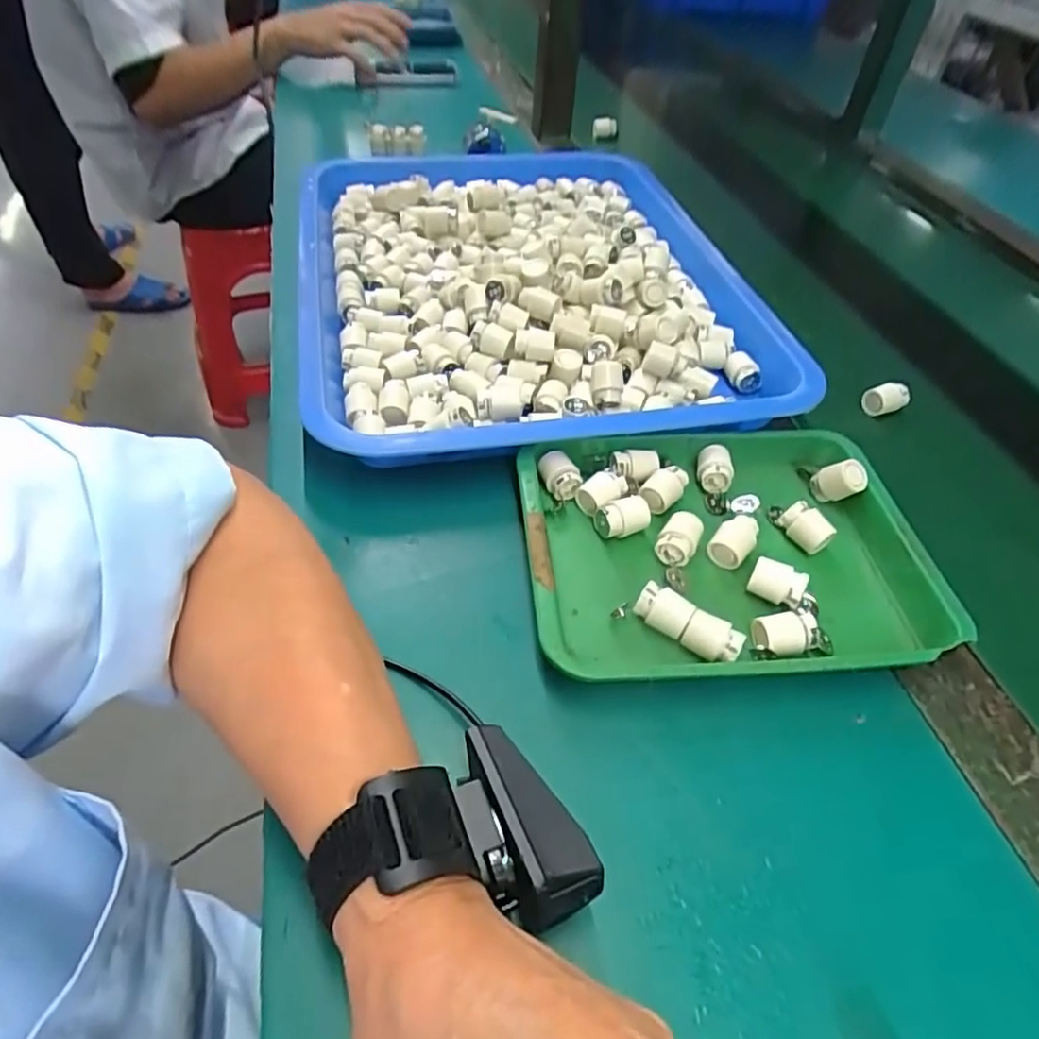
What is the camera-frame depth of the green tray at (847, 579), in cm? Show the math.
Edge pixels: (535, 629), (965, 608)
True size parallel to the image plane ≈ 23.9 cm
Size in pixels = sqrt((965 - 535)^2 + (629 - 608)^2) = 431 px
Focal length ≈ 640 px
Distance = focal length * true size / size in pixels = 640 * 23.9 / 431 = 35.5 cm
